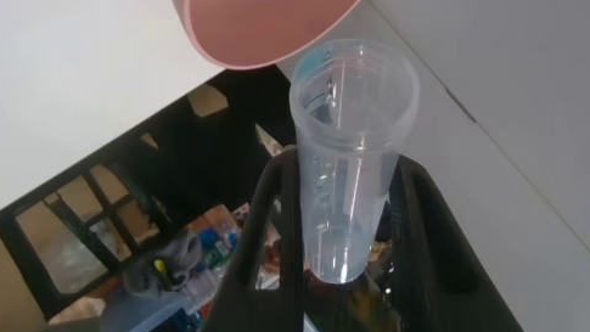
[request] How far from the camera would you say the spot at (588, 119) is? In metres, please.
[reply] Around 0.279m
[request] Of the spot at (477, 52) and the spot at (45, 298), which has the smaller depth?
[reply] The spot at (477, 52)
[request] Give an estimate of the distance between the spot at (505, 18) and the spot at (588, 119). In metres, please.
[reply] Around 0.096m
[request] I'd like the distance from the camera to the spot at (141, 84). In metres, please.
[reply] Around 0.329m
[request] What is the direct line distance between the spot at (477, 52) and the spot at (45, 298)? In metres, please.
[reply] Around 0.850m
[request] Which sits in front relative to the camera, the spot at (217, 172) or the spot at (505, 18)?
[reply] The spot at (505, 18)
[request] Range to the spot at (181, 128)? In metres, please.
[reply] Around 0.866m
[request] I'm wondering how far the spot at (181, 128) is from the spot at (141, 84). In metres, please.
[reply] Around 0.550m
